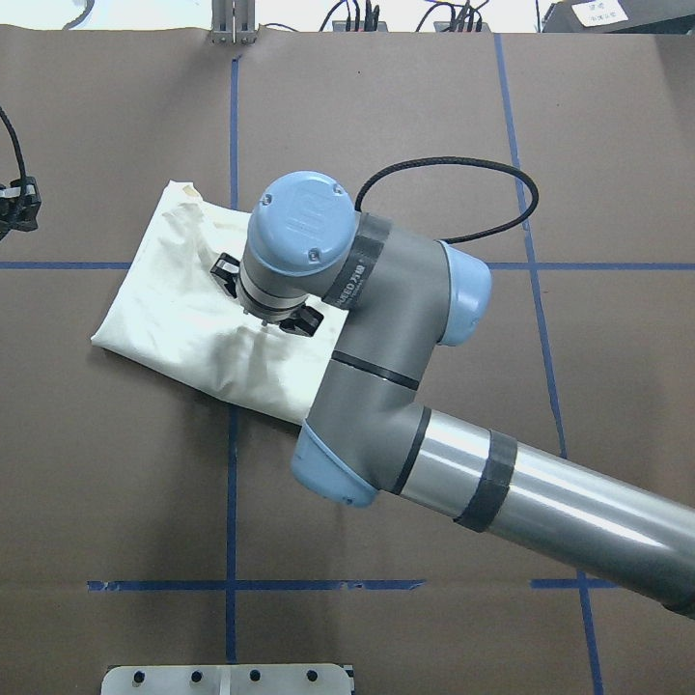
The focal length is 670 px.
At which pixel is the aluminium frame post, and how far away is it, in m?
(233, 22), 0.991 m
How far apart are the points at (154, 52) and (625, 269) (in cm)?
74.2
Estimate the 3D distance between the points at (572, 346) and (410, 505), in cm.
29.8
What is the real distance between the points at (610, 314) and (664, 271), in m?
0.101
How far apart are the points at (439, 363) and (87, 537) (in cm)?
47.6
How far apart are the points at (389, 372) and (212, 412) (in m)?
0.350
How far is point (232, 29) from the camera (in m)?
1.000
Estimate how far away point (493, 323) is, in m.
0.872
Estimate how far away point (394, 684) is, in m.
0.721
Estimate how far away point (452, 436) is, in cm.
51.0
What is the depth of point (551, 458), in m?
0.511
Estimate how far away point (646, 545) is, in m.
0.480
